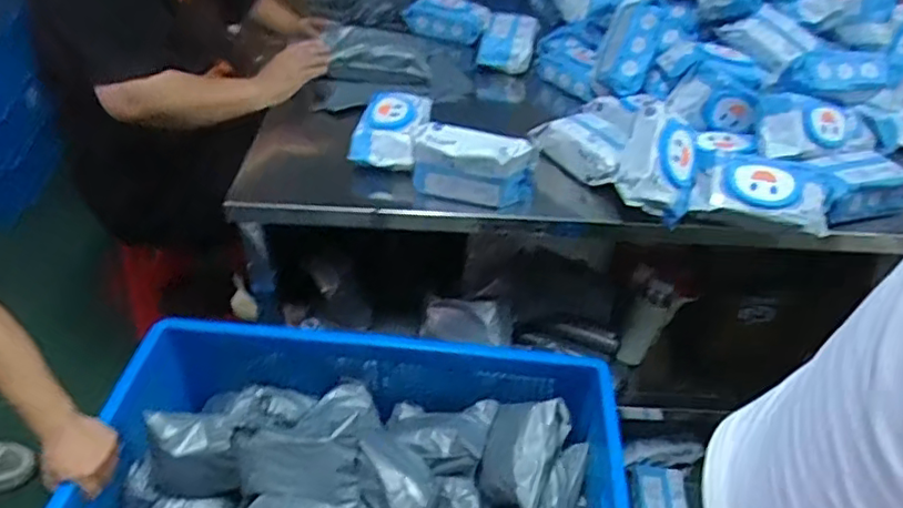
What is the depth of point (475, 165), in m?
1.01
